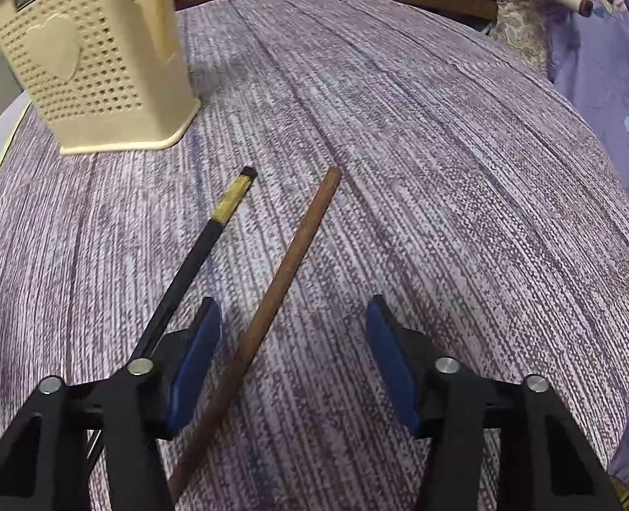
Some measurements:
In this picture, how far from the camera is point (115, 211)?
171 mm.
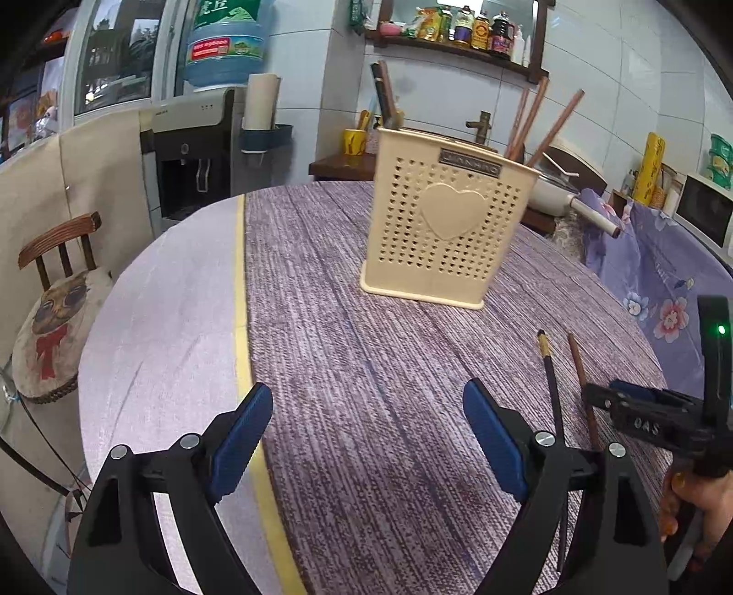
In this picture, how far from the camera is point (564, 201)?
637 mm.
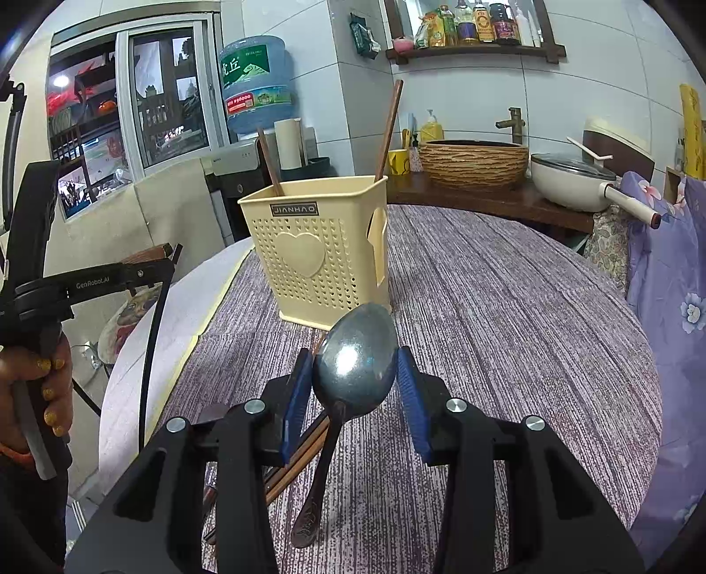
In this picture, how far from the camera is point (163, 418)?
205 mm.
